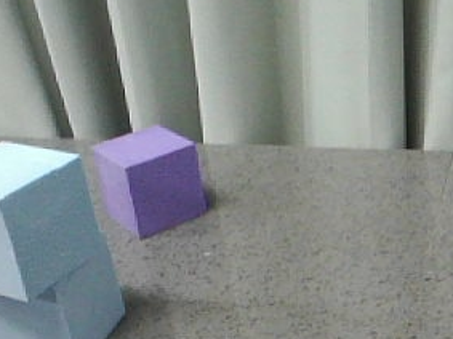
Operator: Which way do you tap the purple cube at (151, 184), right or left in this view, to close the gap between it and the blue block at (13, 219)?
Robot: Left
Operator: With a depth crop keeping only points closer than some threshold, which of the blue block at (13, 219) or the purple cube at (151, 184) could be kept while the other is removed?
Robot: The blue block
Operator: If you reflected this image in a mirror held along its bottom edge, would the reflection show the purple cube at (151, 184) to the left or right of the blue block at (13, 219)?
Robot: Right
